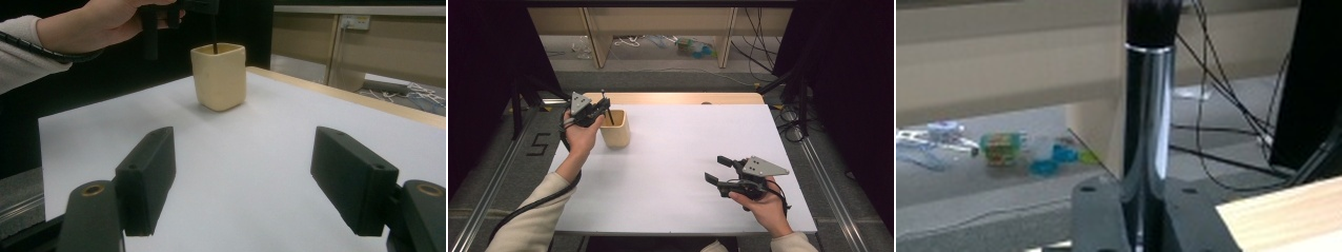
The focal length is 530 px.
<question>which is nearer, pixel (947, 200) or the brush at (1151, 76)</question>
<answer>The brush at (1151, 76), it seems.</answer>
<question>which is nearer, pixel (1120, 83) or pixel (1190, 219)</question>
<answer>Pixel (1190, 219), it seems.</answer>
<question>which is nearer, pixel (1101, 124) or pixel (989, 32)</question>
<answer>Pixel (989, 32), it seems.</answer>
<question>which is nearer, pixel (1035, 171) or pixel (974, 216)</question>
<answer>Pixel (974, 216), it seems.</answer>
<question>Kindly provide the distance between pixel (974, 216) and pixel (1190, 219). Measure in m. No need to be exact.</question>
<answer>About 1.7m apart.</answer>
